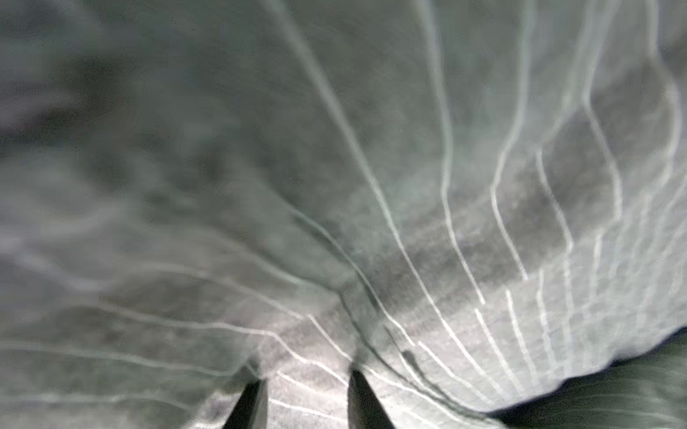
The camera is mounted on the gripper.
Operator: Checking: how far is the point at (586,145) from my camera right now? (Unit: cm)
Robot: Estimated at 6.9 centimetres.
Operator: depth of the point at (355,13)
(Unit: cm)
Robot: About 4.0 centimetres from the camera.
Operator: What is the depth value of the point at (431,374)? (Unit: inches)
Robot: 5.2 inches from the camera.
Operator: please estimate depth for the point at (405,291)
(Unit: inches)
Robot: 3.5 inches.
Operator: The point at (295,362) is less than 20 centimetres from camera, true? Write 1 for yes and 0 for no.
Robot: 1
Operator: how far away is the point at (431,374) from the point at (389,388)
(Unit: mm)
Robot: approx 20 millimetres
